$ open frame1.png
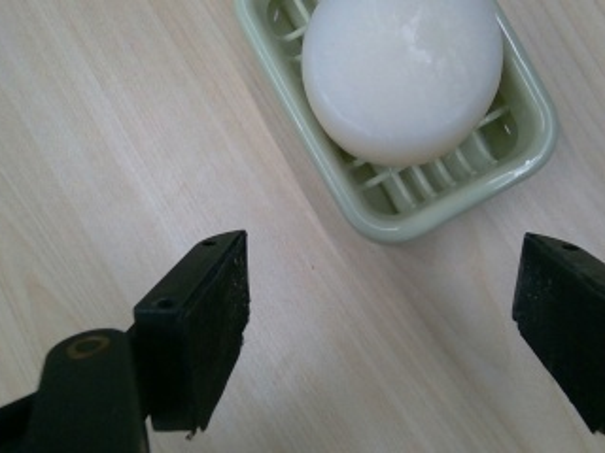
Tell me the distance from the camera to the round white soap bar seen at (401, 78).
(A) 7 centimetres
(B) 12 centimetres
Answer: (B) 12 centimetres
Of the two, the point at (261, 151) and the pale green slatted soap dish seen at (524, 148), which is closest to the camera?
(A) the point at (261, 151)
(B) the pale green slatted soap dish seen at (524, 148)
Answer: (B) the pale green slatted soap dish seen at (524, 148)
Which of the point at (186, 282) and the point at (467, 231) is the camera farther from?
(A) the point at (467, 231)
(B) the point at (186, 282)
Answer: (A) the point at (467, 231)
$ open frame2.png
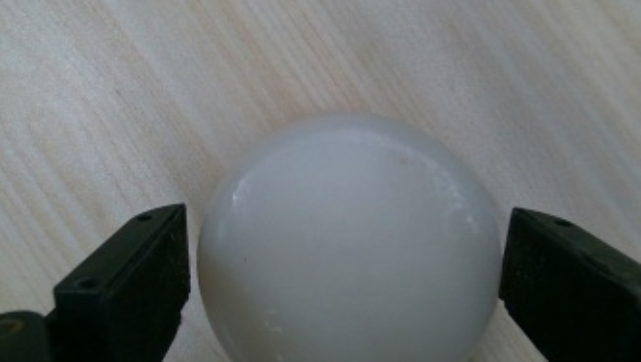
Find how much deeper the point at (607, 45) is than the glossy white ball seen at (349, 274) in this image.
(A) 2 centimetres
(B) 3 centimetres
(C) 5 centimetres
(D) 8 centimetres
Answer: (C) 5 centimetres
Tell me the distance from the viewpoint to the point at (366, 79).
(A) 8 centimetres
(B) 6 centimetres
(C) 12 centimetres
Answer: (C) 12 centimetres
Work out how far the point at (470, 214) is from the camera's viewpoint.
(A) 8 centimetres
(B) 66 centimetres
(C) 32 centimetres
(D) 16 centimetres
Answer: (A) 8 centimetres
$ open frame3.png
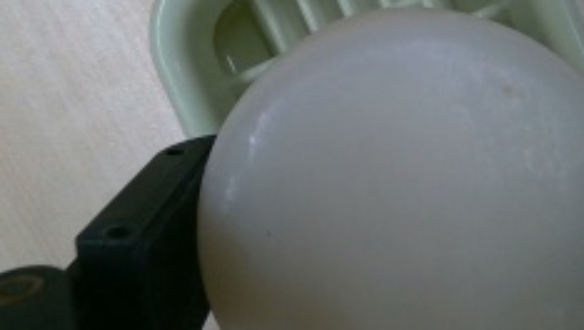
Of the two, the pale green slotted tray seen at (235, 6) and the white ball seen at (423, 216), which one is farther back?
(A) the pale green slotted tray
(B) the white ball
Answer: (A) the pale green slotted tray
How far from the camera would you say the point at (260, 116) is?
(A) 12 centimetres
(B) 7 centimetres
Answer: (B) 7 centimetres
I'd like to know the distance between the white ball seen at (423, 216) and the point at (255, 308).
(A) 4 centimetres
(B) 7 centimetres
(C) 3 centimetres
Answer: (C) 3 centimetres
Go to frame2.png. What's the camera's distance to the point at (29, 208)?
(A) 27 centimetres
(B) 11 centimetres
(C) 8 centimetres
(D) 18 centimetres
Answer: (B) 11 centimetres
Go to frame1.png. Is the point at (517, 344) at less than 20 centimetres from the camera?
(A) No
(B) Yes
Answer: (B) Yes
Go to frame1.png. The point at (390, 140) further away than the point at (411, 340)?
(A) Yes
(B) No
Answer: (B) No
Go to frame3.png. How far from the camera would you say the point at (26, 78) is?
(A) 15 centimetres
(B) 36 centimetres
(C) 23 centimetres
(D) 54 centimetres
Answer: (A) 15 centimetres
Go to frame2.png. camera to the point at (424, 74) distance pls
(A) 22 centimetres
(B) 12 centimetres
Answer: (B) 12 centimetres
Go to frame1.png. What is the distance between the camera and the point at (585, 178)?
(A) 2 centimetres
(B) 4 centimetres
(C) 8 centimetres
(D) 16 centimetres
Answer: (D) 16 centimetres
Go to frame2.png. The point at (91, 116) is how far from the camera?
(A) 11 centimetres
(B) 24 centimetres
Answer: (A) 11 centimetres
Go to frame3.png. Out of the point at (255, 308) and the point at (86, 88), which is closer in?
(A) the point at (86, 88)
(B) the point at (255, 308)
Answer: (B) the point at (255, 308)
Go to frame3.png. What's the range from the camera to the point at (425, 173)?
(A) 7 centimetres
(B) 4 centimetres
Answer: (A) 7 centimetres
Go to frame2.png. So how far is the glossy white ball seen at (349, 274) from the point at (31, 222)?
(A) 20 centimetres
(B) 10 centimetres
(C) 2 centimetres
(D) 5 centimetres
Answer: (B) 10 centimetres
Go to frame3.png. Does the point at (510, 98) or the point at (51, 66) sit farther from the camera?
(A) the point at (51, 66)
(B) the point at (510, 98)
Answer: (A) the point at (51, 66)
